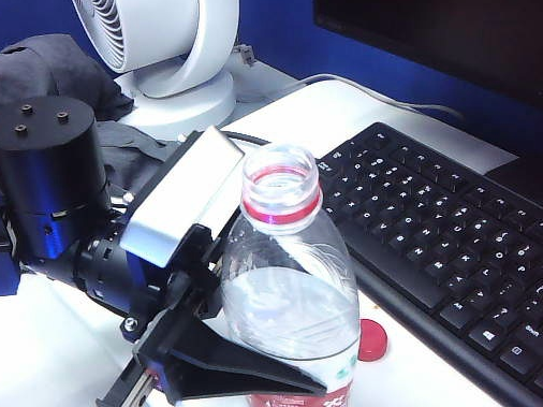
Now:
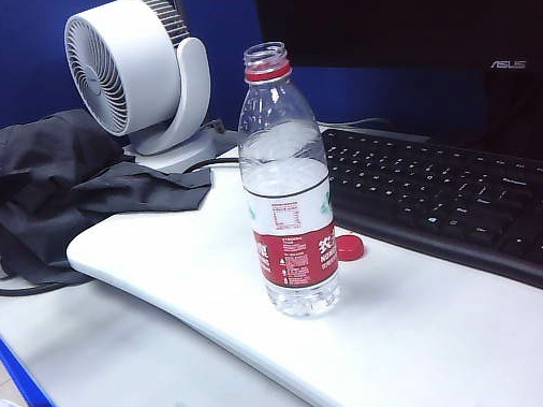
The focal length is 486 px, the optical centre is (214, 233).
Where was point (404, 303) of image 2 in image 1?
out of view
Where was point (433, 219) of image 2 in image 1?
[489, 335]
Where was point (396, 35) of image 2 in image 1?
[509, 50]
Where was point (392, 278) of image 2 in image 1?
out of view
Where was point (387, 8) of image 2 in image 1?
[509, 6]
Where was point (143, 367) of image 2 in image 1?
out of view
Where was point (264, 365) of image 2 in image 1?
out of view
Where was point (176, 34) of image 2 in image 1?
out of view
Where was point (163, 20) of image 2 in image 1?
out of view
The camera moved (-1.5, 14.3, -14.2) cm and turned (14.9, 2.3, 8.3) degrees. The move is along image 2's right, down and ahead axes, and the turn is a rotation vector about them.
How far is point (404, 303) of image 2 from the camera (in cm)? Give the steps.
Match in image 1: out of view, so can't triangulate
Depth ≈ 41.6 cm
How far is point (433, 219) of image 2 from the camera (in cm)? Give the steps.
Match in image 1: (489, 335)
Lens distortion: small
With the camera's turn undone = (489, 335) rotated by (-14.9, -2.3, -8.3) degrees = (507, 429)
Parallax in y = 429 − 219 = 210 px
Pixels from centre = 429 − 233 = 196 px
Depth = (focal length × move down − pixels from centre × move ahead) / parallax = (486 × 14.3 − 196 × (-14.2)) / 210 = (6949.8 − (-2783.2)) / 210 = 9733 / 210 = 46.3 cm
